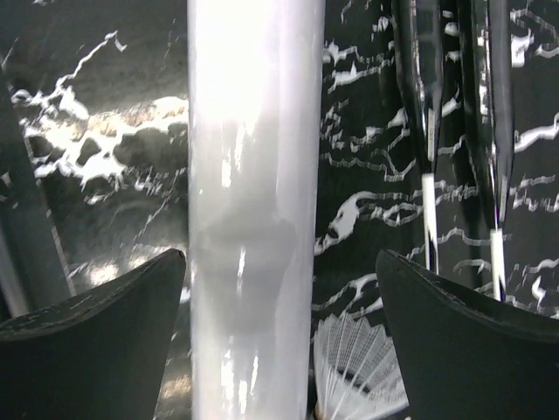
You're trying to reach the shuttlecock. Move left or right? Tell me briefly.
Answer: Right, I think.
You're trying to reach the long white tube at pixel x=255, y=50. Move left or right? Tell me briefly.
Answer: Left, I think.
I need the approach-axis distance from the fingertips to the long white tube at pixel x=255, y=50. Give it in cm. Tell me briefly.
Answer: The long white tube at pixel x=255, y=50 is 7.5 centimetres ahead.
